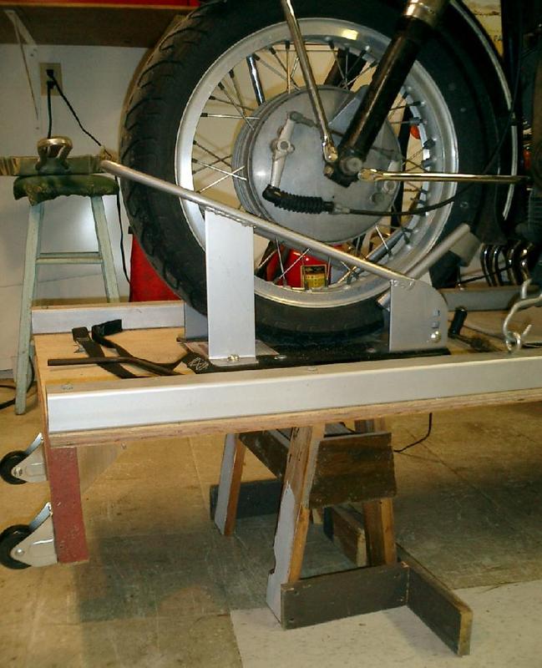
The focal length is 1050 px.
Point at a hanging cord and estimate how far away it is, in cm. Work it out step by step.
Pixel: (62, 94)
Edge pixels: (48, 69), (129, 285)
Size in pixels = √((129 − 48)² + (285 − 69)²) = 231 px
Physical size ≈ 76.0 cm
Depth = focal length × physical size ÷ size in pixels = 1050 × 76.0 ÷ 231 = 345.5 cm
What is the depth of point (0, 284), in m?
3.576
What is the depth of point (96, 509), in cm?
240.9
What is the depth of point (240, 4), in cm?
186.4
